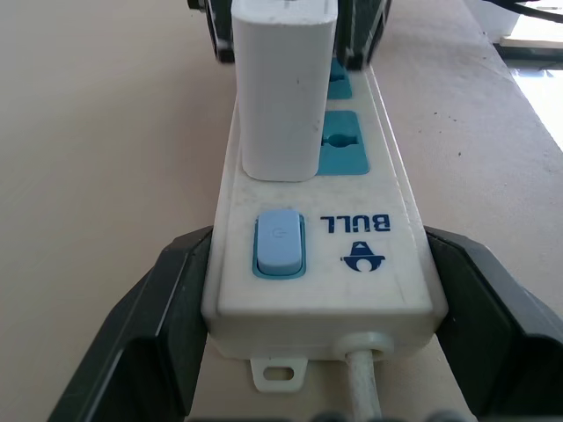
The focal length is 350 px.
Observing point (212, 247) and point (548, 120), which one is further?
point (548, 120)

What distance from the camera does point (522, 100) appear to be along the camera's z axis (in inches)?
7.25

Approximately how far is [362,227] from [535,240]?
0.08 m

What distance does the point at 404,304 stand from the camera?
8.0cm

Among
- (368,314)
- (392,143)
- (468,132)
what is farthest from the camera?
(468,132)

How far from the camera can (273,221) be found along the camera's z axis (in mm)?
94

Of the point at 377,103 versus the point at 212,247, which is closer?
the point at 212,247

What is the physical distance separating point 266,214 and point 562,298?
0.11 metres

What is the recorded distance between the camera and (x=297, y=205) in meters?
0.10

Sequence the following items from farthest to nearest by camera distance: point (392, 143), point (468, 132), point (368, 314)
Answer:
1. point (468, 132)
2. point (392, 143)
3. point (368, 314)

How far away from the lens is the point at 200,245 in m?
0.09

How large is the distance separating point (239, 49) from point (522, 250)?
0.12 meters

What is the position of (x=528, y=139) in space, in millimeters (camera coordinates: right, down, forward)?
(120, -36, 166)

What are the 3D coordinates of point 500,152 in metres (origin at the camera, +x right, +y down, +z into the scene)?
(0.103, -0.028, 0.161)

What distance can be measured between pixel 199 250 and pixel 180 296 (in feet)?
0.06

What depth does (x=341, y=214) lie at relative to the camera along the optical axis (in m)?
0.10

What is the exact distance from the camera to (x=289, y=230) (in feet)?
0.30

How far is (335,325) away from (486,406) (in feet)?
0.11

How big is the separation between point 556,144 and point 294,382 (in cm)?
16.5

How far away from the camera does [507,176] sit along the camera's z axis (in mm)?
152

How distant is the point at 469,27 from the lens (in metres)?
0.23

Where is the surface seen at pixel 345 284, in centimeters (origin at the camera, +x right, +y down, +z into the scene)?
(1.6, 1.8, 8.4)

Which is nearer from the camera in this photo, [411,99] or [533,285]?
[533,285]
